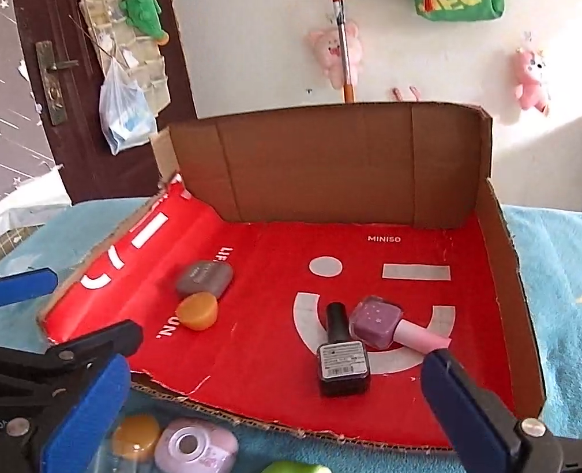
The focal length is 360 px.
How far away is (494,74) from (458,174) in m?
1.101

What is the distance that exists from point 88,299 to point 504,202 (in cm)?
153.1

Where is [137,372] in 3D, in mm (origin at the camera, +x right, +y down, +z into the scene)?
(-113, 101, 231)

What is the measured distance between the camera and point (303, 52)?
1.247 m

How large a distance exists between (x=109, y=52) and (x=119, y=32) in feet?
0.297

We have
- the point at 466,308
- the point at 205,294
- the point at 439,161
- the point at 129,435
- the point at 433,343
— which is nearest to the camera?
the point at 129,435

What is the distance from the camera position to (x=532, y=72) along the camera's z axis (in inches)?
37.18

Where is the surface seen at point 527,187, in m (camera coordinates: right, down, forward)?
(1.005, -0.216, 1.250)

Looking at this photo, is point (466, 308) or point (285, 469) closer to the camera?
point (285, 469)

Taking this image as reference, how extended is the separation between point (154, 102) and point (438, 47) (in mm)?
1079

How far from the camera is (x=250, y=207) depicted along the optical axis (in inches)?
16.90

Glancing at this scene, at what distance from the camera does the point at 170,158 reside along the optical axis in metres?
0.413

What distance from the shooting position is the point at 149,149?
123.3 cm

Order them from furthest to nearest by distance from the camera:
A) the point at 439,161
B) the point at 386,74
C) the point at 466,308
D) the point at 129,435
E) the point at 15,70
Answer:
the point at 386,74, the point at 15,70, the point at 439,161, the point at 466,308, the point at 129,435

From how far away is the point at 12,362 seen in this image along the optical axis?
0.102m

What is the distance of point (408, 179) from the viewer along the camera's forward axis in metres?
0.349

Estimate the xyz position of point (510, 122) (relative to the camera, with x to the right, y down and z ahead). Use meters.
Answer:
(0.863, -0.453, 1.145)

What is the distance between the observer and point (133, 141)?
3.370 ft

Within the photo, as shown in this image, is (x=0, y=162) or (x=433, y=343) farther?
(x=0, y=162)

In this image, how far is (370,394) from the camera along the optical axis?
0.716 feet

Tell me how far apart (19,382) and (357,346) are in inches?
7.90

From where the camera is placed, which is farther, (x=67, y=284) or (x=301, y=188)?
(x=301, y=188)

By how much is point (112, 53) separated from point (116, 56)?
0.055ft
